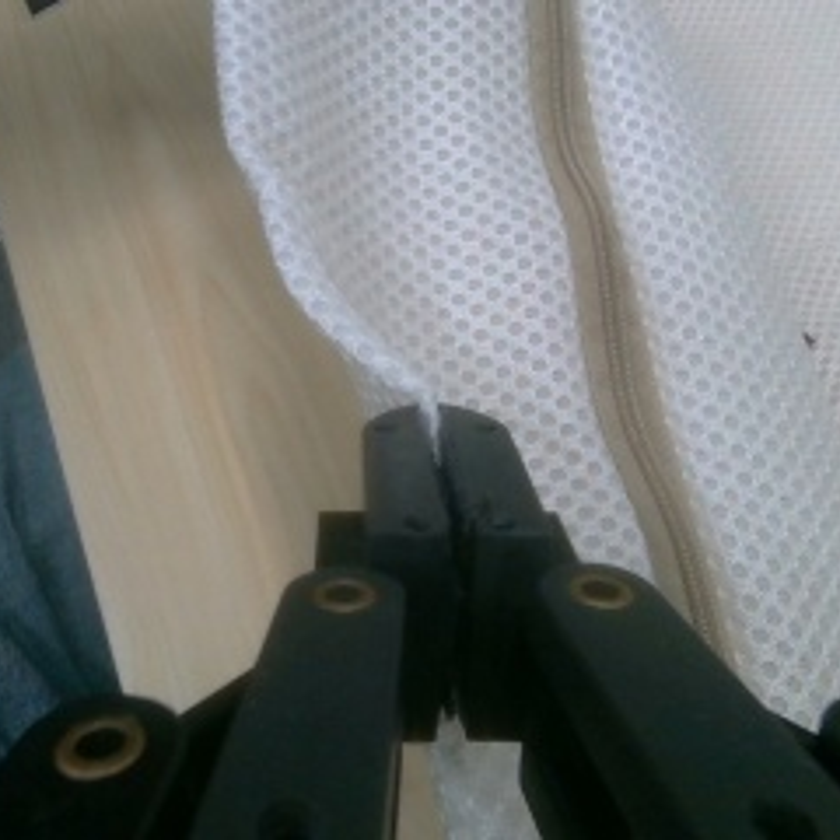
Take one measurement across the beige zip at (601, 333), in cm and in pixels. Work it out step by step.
True size ≈ 1.1 cm
Endpoints: (581, 338), (639, 324)
Size in the image = √((639 − 581)² + (338 − 324)²) = 60 px
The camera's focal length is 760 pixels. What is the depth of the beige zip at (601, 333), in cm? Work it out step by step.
Depth = focal length × true size ÷ size in the image = 760 × 1.1 ÷ 60 = 13.9 cm
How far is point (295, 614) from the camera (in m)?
0.07
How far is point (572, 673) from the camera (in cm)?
6.2
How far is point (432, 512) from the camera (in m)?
0.08
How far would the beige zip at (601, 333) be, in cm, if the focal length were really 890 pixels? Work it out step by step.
Depth = focal length × true size ÷ size in the image = 890 × 1.1 ÷ 60 = 16.3 cm
